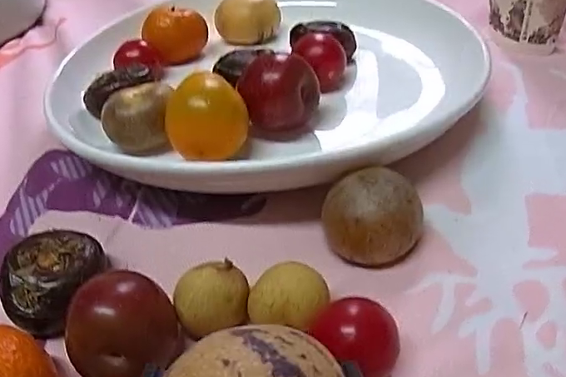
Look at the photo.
**Tell me the width of the brown round fruit located at (369, 210) in the real world.**
Around 0.039 m

**Tell me the distance from the viewpoint to the white plate.**
Around 0.284 m

**What's the depth to the brown round fruit located at (369, 210)?**
Around 0.185 m

